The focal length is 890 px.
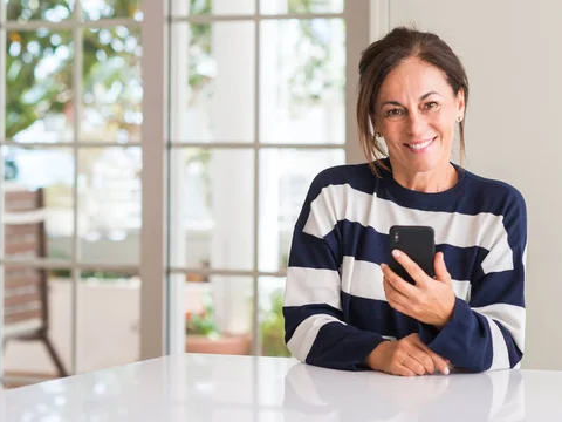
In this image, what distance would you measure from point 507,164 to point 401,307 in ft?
3.20

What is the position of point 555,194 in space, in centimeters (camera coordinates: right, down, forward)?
(73, -4, 234)

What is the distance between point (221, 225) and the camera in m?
4.99

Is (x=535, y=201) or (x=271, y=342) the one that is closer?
(x=535, y=201)

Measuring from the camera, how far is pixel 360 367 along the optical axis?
1.57m

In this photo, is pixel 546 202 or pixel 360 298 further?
pixel 546 202

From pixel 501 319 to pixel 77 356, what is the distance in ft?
6.57

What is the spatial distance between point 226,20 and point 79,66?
0.62 meters

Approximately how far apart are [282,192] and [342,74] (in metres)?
0.85

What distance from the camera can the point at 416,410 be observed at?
3.92ft

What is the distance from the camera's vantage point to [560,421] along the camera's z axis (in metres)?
1.14

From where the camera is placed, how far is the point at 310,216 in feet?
5.99

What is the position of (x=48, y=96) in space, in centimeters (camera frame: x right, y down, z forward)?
(-136, -67, 521)

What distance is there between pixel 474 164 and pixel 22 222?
7.78ft

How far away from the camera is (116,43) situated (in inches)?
208

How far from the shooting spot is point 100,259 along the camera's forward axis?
18.4 ft

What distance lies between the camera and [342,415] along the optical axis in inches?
45.8

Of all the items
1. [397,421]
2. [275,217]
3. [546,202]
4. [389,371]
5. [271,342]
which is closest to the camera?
[397,421]

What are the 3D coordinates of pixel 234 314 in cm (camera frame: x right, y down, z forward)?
(-27, 61, 524)

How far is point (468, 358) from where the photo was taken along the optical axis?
1497 mm

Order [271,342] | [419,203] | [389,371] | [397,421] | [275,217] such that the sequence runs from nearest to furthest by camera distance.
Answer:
1. [397,421]
2. [389,371]
3. [419,203]
4. [275,217]
5. [271,342]

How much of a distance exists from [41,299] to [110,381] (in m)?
3.03

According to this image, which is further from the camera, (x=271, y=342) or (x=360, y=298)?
(x=271, y=342)
